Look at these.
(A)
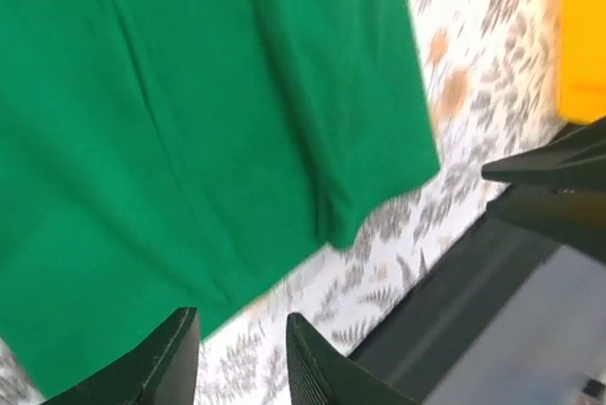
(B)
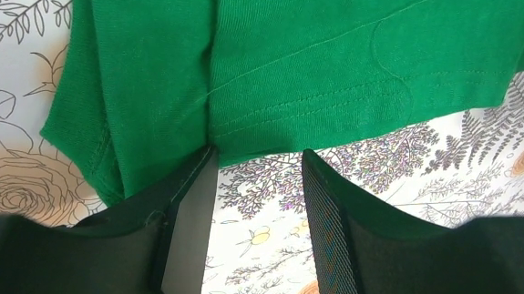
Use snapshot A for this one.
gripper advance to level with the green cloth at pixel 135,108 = 9.6 cm
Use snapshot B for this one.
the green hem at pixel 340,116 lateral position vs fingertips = right 3.6 cm
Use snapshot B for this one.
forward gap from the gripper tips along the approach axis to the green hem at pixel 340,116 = 1.6 cm
